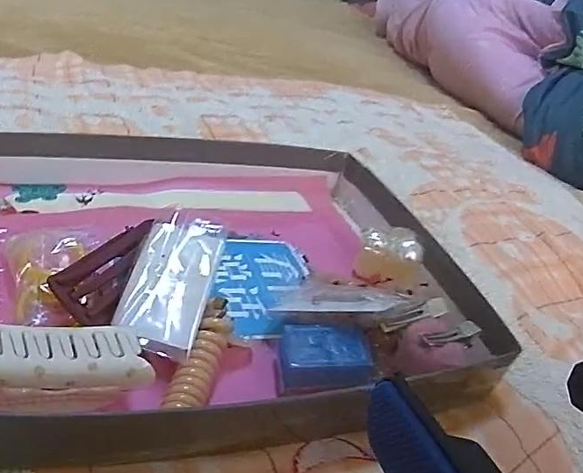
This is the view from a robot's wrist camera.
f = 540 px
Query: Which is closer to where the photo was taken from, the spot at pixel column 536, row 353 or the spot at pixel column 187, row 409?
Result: the spot at pixel column 187, row 409
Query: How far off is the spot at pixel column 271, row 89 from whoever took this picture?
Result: about 65.6 cm
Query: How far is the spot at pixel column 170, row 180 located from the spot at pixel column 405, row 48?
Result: about 94.6 cm
